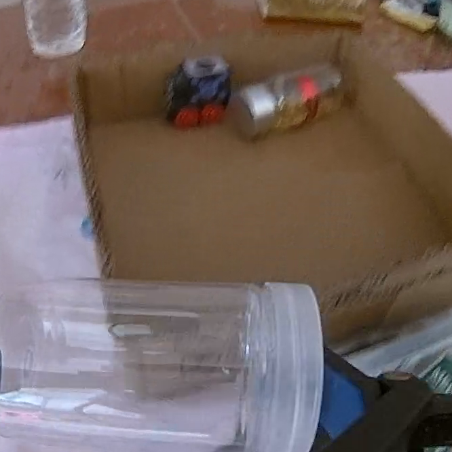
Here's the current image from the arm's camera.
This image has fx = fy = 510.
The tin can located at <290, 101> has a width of 4.7 cm.
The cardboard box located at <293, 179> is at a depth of 37.3 cm.
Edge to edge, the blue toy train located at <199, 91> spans 5.5 cm.
